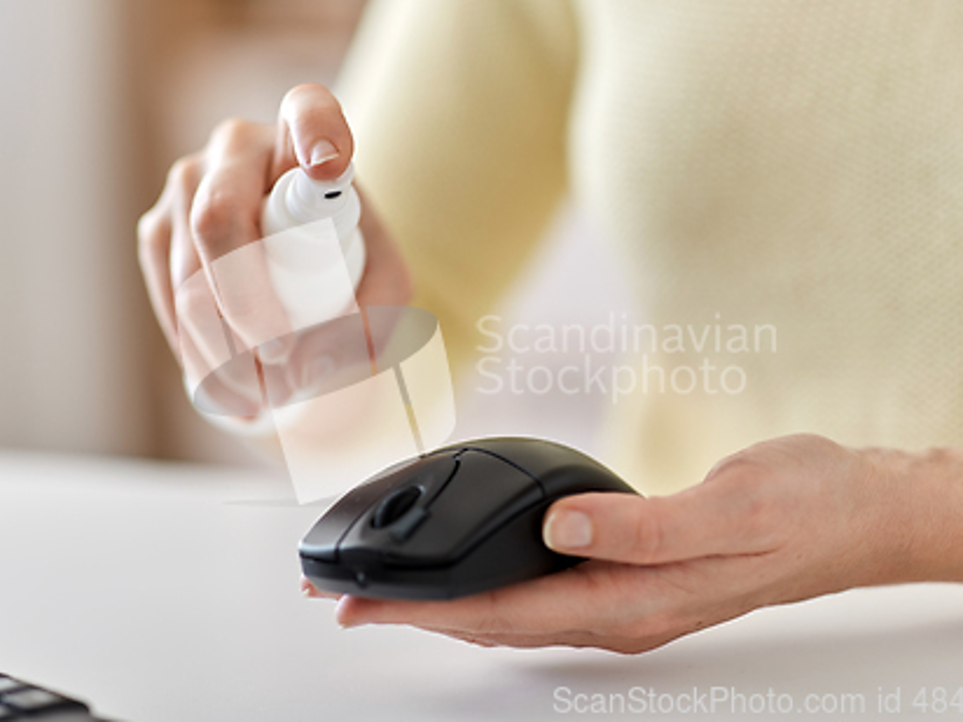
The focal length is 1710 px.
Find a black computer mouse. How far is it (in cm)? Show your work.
Position in the image: (449, 522)
Endpoints: (302, 566), (611, 473)
Span in pixels = sqrt((611 - 302)^2 + (566 - 473)^2) = 323 px
Actual span ≈ 8.9 cm
Distance = focal length * actual span / span in pixels = 1710 * 8.9 / 323 = 47.1 cm
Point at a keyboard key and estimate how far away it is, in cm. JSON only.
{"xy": [36, 699], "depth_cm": 41.1}
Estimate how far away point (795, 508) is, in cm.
49.2
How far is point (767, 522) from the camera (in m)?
0.484
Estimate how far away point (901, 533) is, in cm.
53.0
